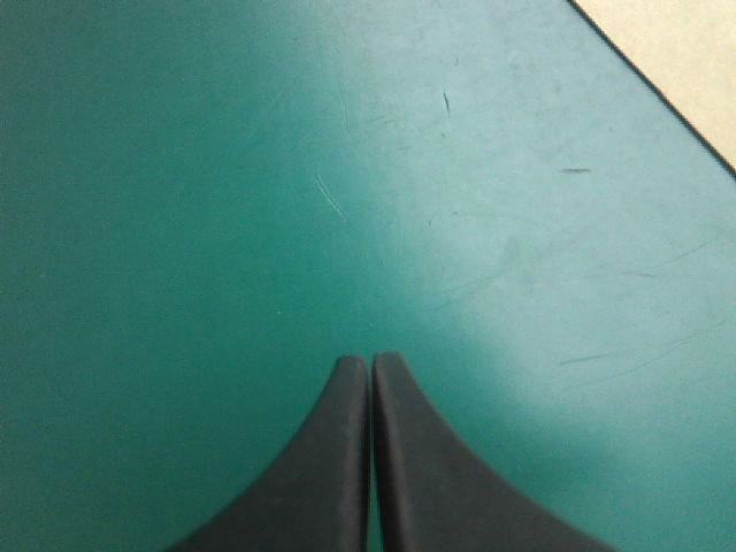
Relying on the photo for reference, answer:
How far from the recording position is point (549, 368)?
18.7cm

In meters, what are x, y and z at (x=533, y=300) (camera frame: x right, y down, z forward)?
(0.057, 0.018, 0.192)

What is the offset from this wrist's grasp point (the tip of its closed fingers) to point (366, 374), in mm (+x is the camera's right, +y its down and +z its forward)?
(-1, -8, -13)

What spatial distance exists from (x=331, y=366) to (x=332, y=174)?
70mm

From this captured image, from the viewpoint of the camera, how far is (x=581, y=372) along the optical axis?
0.186 metres

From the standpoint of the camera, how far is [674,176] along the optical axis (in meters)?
0.191

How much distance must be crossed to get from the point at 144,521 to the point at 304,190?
0.426ft

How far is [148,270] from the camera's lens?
21.6 centimetres

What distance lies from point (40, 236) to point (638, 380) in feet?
0.733

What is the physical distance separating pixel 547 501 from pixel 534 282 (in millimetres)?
70

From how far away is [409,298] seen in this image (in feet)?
0.651

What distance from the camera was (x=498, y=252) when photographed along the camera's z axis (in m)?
0.196

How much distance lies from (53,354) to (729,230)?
9.50 inches

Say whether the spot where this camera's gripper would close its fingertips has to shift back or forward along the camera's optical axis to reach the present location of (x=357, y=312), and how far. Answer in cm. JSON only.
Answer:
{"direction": "forward", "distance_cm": 8.0}

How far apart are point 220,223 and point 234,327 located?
0.129 feet

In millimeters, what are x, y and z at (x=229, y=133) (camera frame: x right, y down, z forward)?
(-52, -44, 220)

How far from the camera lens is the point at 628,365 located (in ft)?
0.602

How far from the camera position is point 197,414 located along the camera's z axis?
204mm

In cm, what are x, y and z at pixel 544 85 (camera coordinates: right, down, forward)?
(6.4, -5.8, 20.3)

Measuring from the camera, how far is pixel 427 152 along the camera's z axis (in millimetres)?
206

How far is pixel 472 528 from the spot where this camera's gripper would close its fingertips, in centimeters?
6.0

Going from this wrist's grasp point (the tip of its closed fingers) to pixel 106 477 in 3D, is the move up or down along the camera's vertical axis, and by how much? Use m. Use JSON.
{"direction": "down", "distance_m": 0.051}
